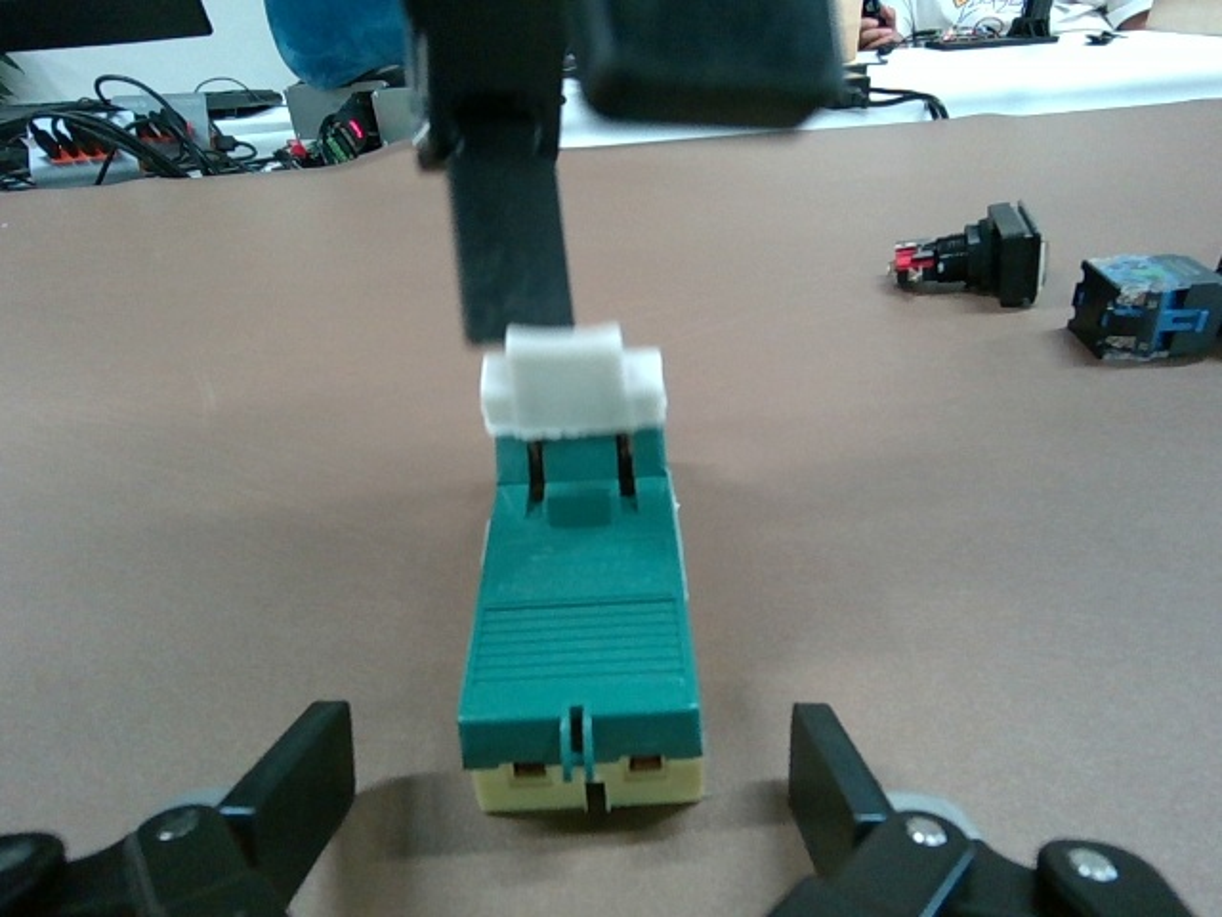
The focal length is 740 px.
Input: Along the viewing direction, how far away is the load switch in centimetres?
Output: 14.7
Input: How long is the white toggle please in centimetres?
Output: 4.4
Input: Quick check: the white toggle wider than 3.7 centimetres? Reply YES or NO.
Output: NO
